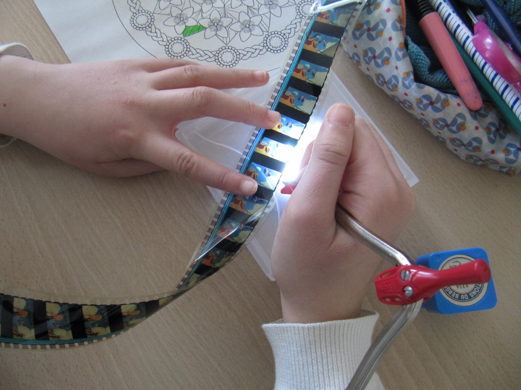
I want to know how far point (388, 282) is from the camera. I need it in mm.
Roughly 273 mm.
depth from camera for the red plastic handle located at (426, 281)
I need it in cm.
The red plastic handle located at (426, 281) sits about 25.7 cm away.
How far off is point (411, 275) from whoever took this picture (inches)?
10.3 in, roughly.
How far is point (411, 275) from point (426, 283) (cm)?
They're about 0.9 cm apart.
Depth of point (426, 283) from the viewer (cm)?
It's about 25.7 cm away.
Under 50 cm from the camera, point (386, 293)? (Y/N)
Y
